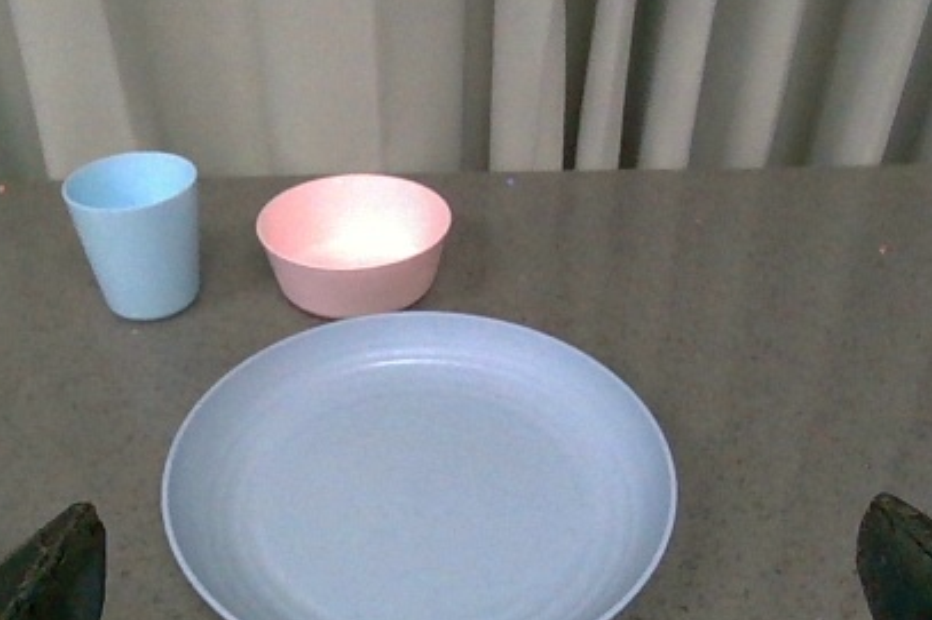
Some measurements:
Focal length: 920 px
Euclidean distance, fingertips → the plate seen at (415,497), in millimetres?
321 mm
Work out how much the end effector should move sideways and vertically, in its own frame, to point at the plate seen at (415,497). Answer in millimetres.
3 mm left and 209 mm down
